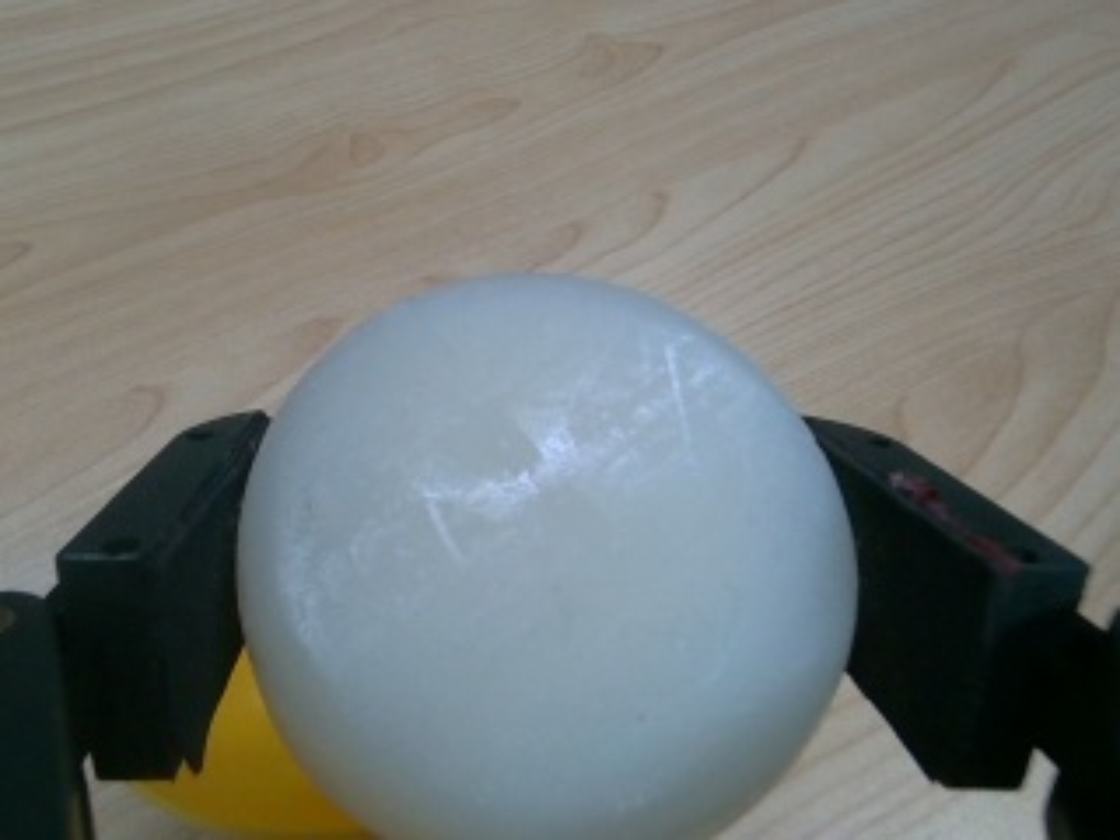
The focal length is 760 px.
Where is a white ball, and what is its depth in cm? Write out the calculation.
Pixel: (547, 544)
Opposite edges: (239, 558), (852, 558)
Span in pixels = 852 − 239 = 613 px
True span ≈ 6.2 cm
Depth = focal length × true span / span in pixels = 760 × 6.2 / 613 = 7.7 cm
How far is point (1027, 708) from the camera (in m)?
0.068
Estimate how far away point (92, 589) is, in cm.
6.6
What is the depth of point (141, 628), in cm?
6.6
